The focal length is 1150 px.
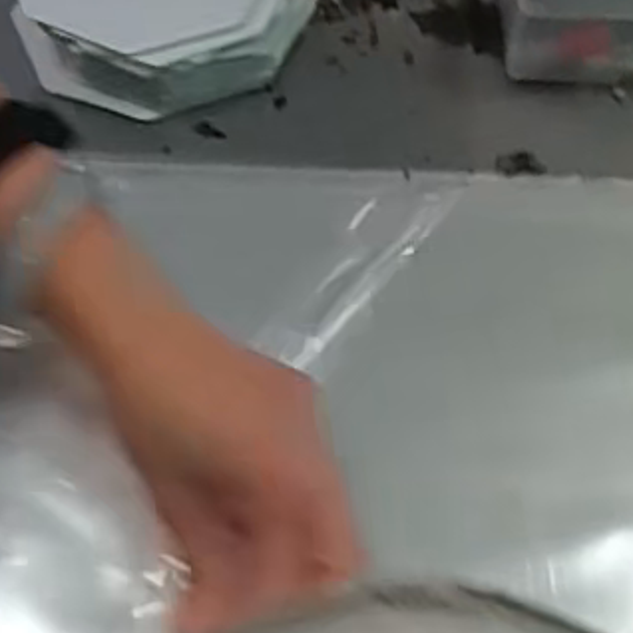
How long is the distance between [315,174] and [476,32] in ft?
0.469

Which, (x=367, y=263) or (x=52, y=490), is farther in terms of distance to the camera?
(x=367, y=263)

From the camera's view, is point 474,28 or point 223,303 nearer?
point 223,303

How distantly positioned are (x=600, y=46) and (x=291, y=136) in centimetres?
17.6

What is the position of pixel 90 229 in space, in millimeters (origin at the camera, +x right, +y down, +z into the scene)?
(-90, -35, 465)

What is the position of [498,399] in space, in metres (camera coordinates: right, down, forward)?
(0.085, 0.038, 0.540)

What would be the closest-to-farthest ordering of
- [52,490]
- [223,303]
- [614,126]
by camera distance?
[52,490], [223,303], [614,126]

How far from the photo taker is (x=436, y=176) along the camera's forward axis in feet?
1.983

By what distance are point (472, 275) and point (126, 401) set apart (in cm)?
20.1

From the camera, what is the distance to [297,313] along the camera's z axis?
0.571 m

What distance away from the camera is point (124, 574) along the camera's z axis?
1.604ft

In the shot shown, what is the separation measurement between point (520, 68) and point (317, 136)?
0.123 metres

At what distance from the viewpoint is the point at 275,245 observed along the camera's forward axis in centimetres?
57.9

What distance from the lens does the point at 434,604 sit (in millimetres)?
309

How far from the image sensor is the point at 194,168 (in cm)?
60.3

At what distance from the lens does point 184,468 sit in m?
0.448

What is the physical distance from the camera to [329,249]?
57.6cm

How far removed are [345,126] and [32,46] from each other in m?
0.172

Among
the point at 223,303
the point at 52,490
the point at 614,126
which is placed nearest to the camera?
the point at 52,490

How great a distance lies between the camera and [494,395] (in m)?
0.541

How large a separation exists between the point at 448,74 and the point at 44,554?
341 mm

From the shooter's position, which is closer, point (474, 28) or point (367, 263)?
point (367, 263)

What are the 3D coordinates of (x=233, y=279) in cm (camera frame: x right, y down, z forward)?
(-4.1, -1.9, 57.2)
